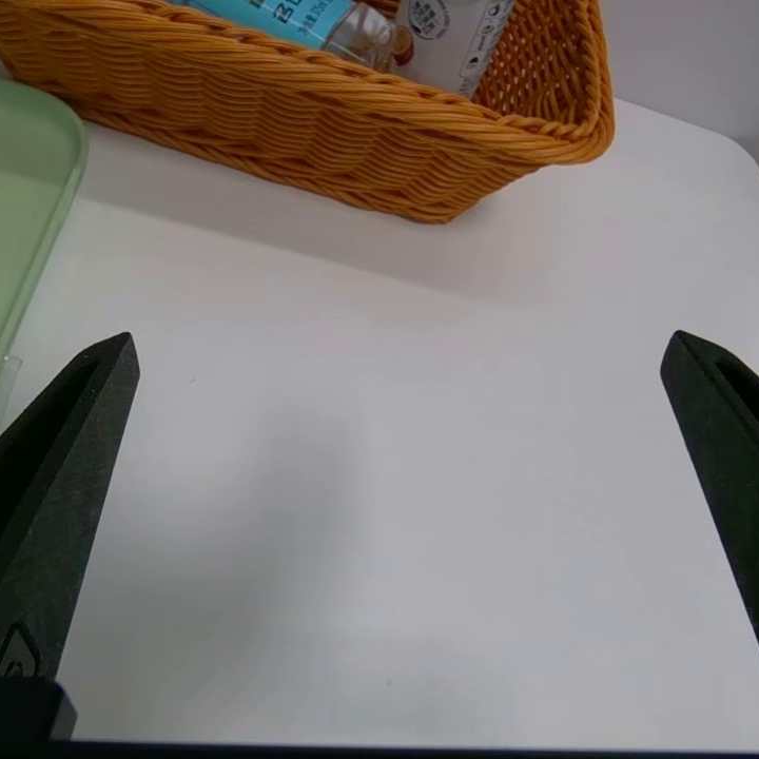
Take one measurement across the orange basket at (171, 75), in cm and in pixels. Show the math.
Physical size ≈ 23.6 cm
Edges: (77, 111), (612, 111)
Size in pixels = 612 − 77 = 535 px
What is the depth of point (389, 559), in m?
0.253
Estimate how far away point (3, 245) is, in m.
0.271
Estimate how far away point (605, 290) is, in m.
0.359
